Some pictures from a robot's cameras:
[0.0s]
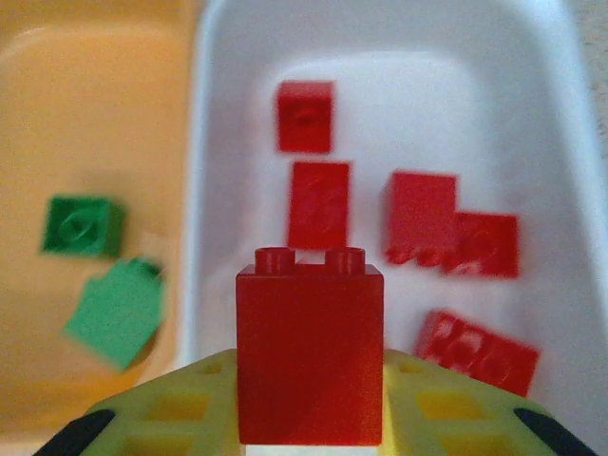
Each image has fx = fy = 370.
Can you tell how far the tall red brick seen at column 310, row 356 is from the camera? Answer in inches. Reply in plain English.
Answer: The tall red brick seen at column 310, row 356 appears at a camera distance of 3.1 inches.
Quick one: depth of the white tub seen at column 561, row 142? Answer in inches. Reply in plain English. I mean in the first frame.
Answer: The distance between the lens and the white tub seen at column 561, row 142 is 6.1 inches.
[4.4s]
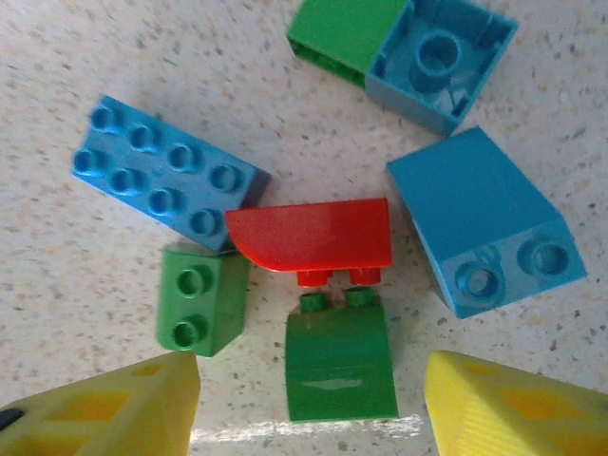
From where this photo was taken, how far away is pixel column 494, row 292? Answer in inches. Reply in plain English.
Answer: Relative to the camera, pixel column 494, row 292 sits at a depth of 3.5 inches.
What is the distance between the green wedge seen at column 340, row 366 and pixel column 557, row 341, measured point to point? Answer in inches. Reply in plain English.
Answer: The green wedge seen at column 340, row 366 and pixel column 557, row 341 sit about 3.0 inches from each other.
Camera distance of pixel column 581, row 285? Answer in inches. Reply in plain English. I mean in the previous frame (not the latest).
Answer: The depth at pixel column 581, row 285 is 5.8 inches.
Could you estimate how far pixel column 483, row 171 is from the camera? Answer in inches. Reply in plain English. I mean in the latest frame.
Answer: Measured from the camera, pixel column 483, row 171 is 4.1 inches away.
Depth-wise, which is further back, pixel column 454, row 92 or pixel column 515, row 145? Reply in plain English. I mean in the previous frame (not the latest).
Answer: Comparing how far pixel column 454, row 92 and pixel column 515, row 145 are from the camera, the farther is pixel column 454, row 92.
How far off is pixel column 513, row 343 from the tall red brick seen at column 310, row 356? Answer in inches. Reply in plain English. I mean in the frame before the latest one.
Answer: In the real scene, the tall red brick seen at column 310, row 356 and pixel column 513, row 343 are separated by 5.1 inches, point to point.
